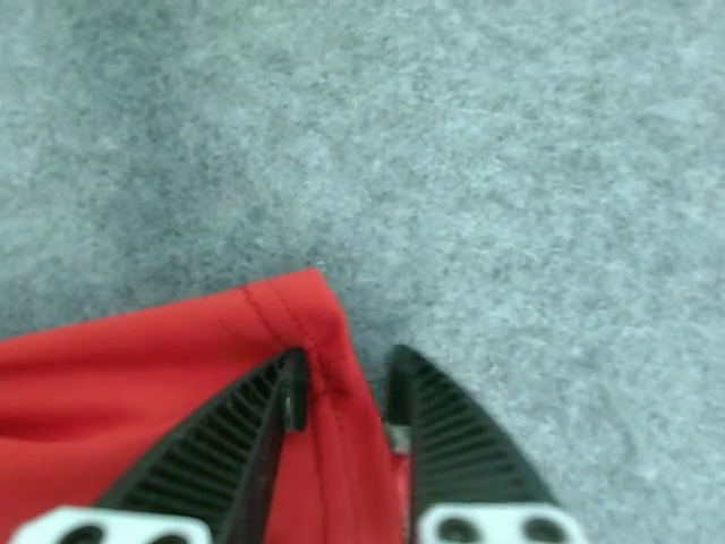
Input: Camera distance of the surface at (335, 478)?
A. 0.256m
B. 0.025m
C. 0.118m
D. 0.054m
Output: C
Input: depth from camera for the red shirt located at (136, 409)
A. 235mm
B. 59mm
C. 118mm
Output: C
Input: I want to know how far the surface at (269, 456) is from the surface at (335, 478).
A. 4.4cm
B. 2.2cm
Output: B
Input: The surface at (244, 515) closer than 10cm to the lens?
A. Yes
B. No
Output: A
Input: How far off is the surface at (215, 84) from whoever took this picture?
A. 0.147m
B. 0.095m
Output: A
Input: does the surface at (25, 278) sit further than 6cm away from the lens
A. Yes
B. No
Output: A
